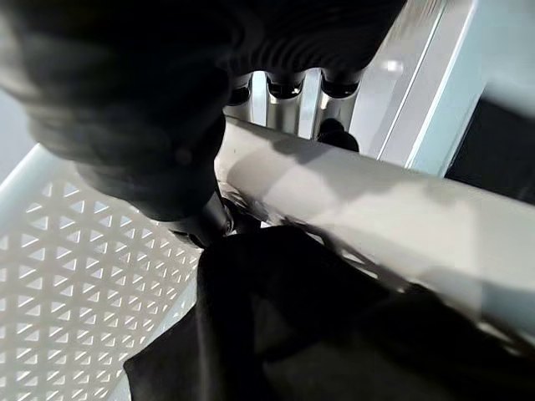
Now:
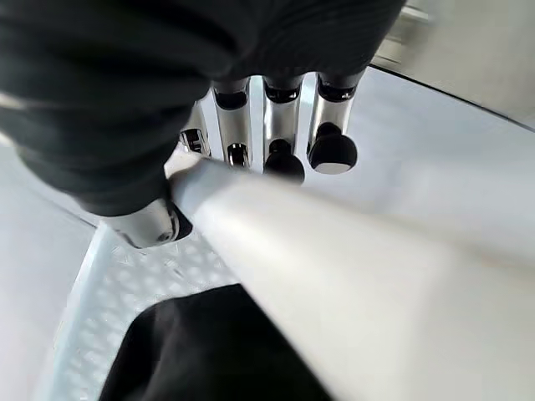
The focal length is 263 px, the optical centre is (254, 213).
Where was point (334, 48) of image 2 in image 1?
on the gripper
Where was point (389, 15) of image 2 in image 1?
on the gripper
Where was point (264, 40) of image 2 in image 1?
on the gripper
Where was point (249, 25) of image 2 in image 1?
on the gripper
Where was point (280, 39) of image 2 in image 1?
on the gripper
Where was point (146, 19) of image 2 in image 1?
on the gripper
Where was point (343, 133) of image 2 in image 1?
on the gripper
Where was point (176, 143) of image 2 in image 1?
on the gripper
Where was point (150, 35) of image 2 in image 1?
on the gripper
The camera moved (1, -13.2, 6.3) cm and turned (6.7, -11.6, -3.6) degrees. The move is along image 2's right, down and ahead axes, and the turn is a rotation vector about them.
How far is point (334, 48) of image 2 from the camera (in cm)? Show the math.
Same point in image 1: it moves with the camera, so can't triangulate
Estimated depth ≈ 6.0 cm
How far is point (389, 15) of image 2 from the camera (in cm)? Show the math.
Same point in image 1: it moves with the camera, so can't triangulate
Estimated depth ≈ 5.6 cm
